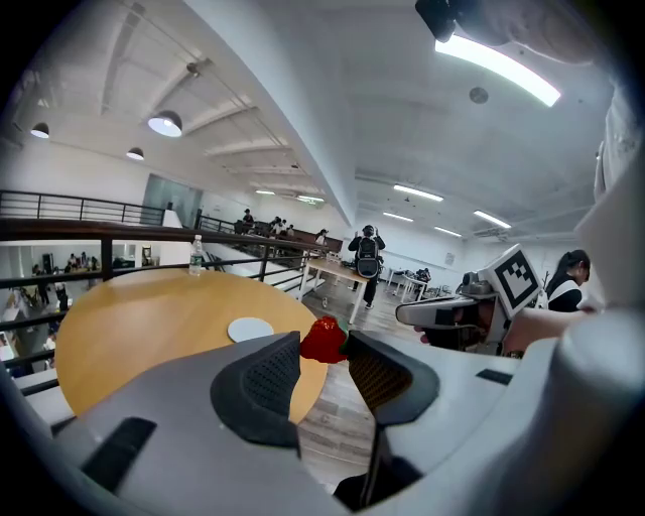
<question>Distance, the small red fruit at pixel (326,341) to point (234,135)? Roughly is fine.</question>
<answer>About 5.9 meters.</answer>
